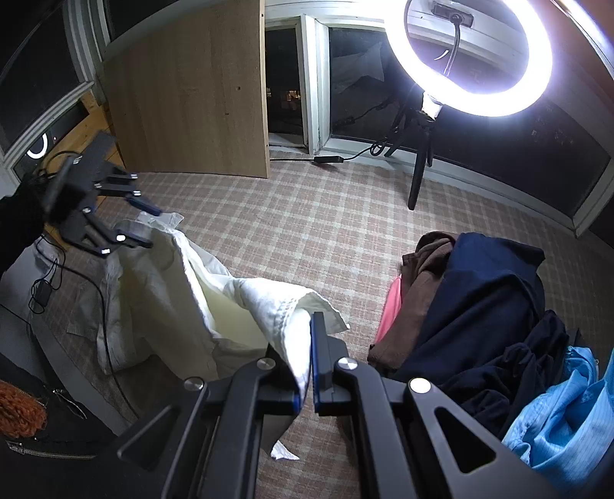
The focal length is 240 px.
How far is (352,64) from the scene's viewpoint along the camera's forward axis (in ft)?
1.205

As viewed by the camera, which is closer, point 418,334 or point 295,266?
point 418,334

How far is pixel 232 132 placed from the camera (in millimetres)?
441

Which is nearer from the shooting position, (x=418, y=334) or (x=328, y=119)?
(x=418, y=334)

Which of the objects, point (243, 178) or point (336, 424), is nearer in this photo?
point (336, 424)

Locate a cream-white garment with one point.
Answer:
(184, 291)

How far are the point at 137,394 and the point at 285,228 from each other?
391mm

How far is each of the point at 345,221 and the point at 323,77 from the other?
316 millimetres

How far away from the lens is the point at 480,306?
0.178 metres

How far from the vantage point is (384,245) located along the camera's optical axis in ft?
1.248

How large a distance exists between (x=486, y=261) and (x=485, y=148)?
1.273 ft

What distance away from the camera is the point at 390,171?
0.488 metres

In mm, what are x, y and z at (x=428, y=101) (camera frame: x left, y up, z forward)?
(-195, 244, 282)

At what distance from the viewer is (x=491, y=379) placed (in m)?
0.126

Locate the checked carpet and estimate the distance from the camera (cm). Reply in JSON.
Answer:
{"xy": [307, 230], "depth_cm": 40.9}

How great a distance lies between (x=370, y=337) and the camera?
302 mm

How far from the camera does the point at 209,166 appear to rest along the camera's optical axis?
0.523 m

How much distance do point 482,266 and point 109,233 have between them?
0.411m

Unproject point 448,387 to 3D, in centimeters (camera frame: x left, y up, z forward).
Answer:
(-12.0, -11.1, 14.9)
